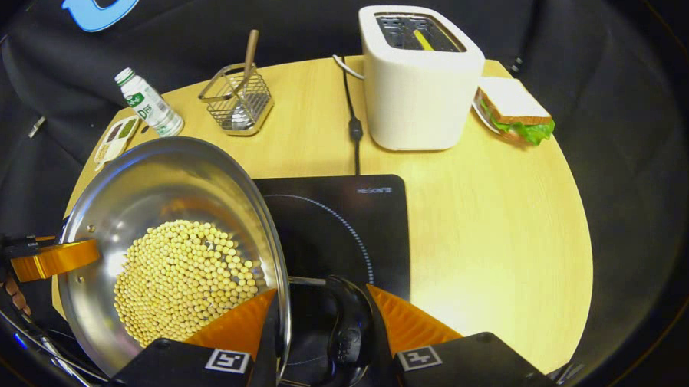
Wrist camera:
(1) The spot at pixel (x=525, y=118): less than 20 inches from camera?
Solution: Yes.
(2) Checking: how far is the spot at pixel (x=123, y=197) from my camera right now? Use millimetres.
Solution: 183 millimetres.
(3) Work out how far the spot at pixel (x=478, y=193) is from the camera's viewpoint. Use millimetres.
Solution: 288 millimetres.
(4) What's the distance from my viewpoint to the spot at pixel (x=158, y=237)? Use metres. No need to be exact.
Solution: 0.20 metres.
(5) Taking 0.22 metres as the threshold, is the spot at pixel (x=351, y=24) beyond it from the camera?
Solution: Yes.
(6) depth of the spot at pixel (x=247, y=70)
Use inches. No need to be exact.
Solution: 13 inches.
